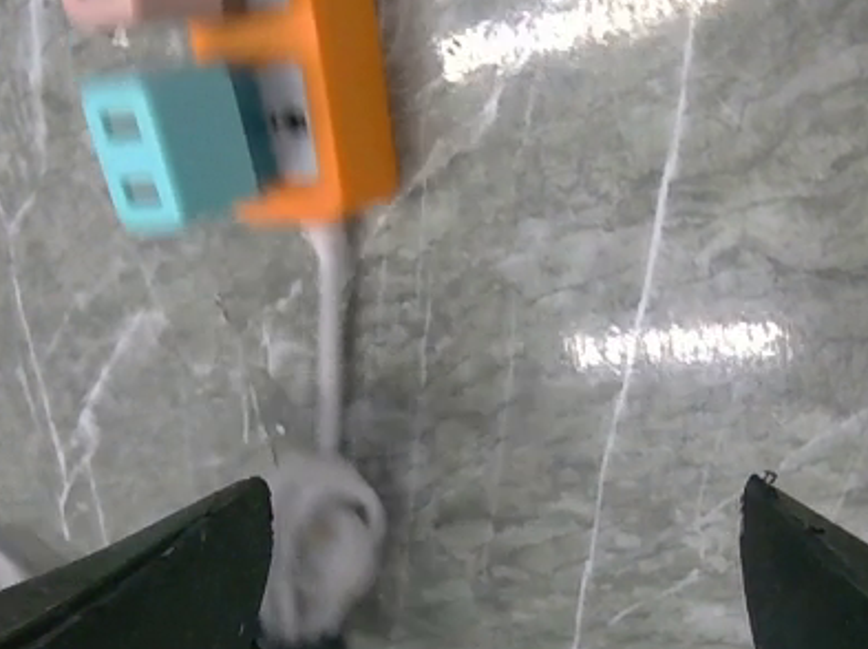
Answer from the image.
Input: Left of the end effector or right of it, where's the orange socket at pixel x=325, y=34?
Output: Left.
Input: Left of the end effector or right of it, where's the blue cube socket at pixel x=184, y=151?
Output: Left.
Input: Would moving the gripper 6.7 cm in its pointing direction leave it still before the blue cube socket at pixel x=184, y=151?
Output: Yes.
Input: Tool tip moves 8.5 cm along its heading. Still short of the orange socket at pixel x=325, y=34 afterwards?
Output: Yes.
